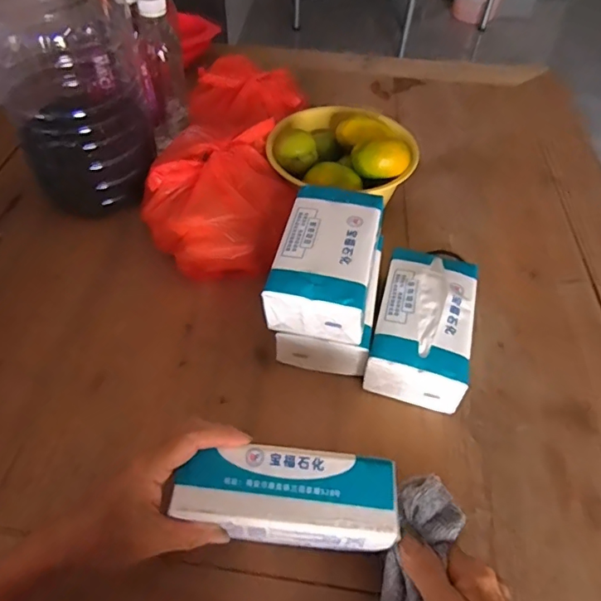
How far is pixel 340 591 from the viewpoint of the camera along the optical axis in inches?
15.57

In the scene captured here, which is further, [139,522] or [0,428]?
[0,428]

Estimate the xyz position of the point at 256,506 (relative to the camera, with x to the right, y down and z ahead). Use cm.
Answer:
(-3.1, 14.2, 35.7)

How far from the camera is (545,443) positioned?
0.486 m

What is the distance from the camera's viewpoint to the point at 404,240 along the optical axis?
65.4cm

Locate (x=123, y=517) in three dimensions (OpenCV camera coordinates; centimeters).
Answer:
(-12.0, 14.6, 34.3)

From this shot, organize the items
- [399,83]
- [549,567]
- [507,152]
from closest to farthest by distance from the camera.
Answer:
[549,567]
[507,152]
[399,83]

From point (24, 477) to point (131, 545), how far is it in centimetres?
16.0

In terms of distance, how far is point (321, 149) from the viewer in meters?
0.684

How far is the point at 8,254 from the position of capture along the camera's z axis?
2.006 ft

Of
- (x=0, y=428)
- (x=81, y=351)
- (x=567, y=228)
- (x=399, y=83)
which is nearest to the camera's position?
(x=0, y=428)

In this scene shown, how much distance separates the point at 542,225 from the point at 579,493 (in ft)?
1.142

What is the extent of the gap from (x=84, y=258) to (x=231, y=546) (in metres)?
0.380

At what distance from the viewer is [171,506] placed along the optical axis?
35.4 cm

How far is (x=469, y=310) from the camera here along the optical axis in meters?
0.505

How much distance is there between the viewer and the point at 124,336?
1.791ft

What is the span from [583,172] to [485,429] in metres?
0.475

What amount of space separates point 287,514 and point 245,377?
0.175 meters

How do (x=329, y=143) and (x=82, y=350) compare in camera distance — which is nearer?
(x=82, y=350)

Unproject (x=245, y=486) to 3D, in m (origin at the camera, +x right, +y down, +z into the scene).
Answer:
(-0.039, 0.130, 0.362)

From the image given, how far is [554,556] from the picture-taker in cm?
43.2

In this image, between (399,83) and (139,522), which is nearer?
(139,522)

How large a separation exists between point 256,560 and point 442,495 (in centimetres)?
15.6
